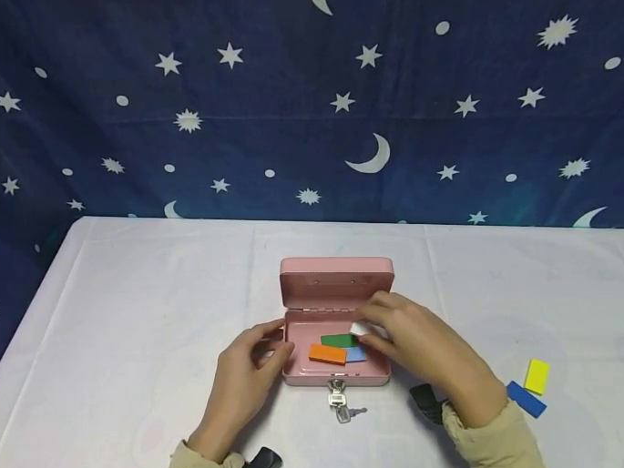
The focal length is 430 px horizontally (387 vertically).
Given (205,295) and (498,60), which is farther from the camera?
(205,295)

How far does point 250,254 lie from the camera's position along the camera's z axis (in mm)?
628

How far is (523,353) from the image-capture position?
0.525 m

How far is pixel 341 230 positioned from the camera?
2.221 ft

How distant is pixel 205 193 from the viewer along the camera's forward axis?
635mm

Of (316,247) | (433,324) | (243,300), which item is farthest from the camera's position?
(316,247)

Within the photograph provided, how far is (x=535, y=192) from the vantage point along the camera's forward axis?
633mm

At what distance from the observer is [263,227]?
2.181 feet

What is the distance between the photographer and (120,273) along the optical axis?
0.604m

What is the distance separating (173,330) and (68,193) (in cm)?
32.2

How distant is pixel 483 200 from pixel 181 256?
0.456 m

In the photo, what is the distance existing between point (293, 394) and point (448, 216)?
377mm

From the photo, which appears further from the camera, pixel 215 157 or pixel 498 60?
pixel 215 157

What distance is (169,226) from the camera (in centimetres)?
67.2

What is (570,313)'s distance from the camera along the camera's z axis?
1.852ft

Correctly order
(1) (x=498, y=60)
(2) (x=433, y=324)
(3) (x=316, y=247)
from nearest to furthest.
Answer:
(2) (x=433, y=324) → (1) (x=498, y=60) → (3) (x=316, y=247)

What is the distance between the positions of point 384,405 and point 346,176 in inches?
13.37

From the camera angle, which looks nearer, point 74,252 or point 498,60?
point 498,60

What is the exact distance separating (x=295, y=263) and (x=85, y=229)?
0.398m

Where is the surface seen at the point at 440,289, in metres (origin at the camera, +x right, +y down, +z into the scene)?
(0.177, 0.087, 0.595)

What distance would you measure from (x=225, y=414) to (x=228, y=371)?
2.00 inches

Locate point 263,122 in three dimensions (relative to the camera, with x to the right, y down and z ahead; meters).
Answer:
(-0.063, -0.156, 0.549)

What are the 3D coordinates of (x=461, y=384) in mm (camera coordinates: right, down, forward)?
(133, 149, 376)
